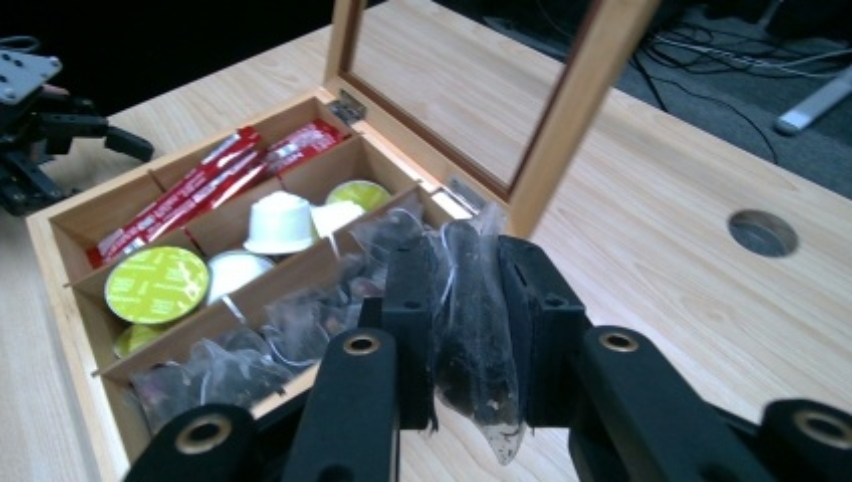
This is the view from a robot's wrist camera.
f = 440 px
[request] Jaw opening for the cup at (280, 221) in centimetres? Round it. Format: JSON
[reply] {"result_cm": 4}
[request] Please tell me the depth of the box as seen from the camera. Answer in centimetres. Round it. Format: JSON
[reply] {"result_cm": 30}
